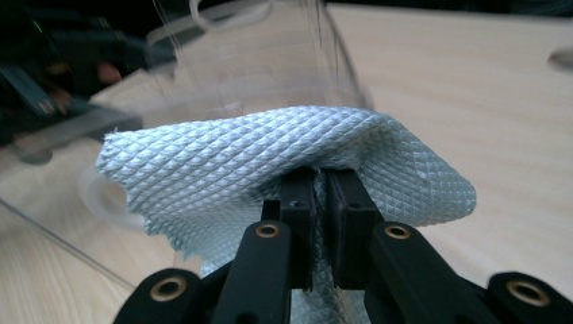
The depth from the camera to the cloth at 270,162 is 0.088 m.
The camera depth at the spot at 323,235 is 0.089 m.
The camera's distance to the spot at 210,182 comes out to 0.093 m.
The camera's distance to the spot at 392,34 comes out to 0.414 m.
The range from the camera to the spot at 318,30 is 0.479 m.
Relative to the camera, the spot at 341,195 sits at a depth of 0.079 m.
